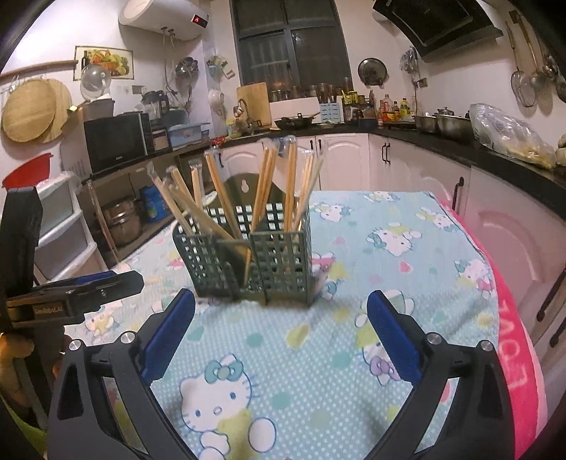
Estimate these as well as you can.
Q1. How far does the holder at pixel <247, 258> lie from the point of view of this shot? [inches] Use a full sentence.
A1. From the lens, the holder at pixel <247, 258> is about 10.8 in away.

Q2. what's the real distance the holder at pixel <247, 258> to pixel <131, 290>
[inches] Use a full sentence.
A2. Measured point to point, the holder at pixel <247, 258> and pixel <131, 290> are 6.2 in apart.

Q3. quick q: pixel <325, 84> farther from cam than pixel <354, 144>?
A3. yes

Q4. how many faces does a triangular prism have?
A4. five

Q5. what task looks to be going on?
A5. probably handling kitchen utensils at a rack

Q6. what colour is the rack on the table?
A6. dark green

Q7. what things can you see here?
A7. a rack, wooden-handled utensils, patterned tablecloth, pots, bottles, cutting boards, cabinets, gripper jaws

